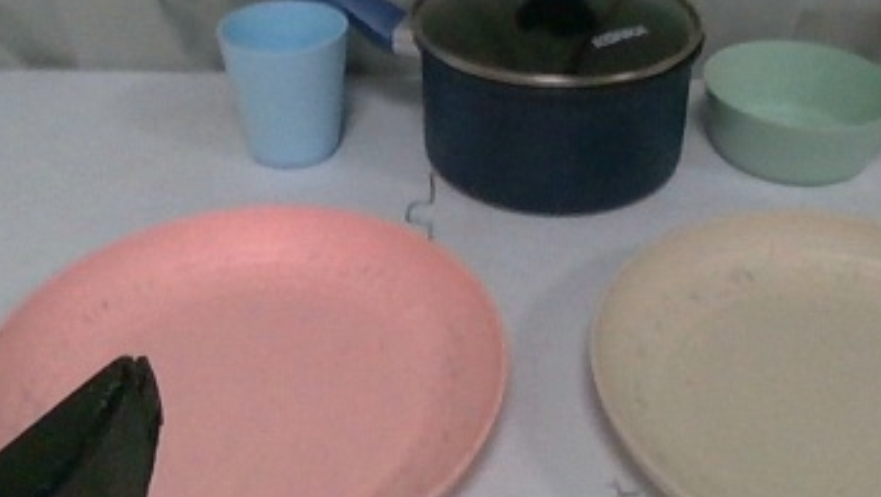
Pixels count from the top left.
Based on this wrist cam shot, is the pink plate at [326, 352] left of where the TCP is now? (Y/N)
Y.
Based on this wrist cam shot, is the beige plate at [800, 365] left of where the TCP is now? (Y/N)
N.
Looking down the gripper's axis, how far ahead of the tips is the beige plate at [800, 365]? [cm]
Approximately 27.7 cm.
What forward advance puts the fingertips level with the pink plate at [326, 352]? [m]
Roughly 0.289 m.
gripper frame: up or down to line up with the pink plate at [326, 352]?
Down.
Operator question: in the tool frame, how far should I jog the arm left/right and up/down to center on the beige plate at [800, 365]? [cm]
Right 14.7 cm, then down 24.8 cm.
